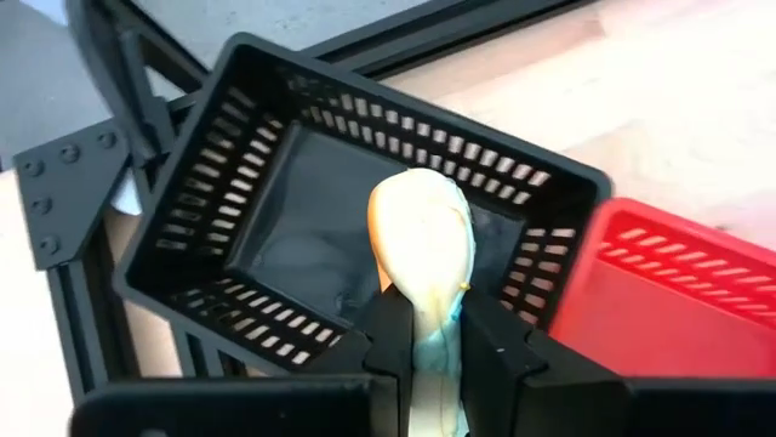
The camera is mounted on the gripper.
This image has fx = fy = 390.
Q1. find the forward offset of the black basket at pixel column 249, row 260 from the fingertips along the gripper's pointing direction
A1. 82 millimetres

Q2. The black basket at pixel column 249, row 260 is on the left or the right of the end effector?
A2. left

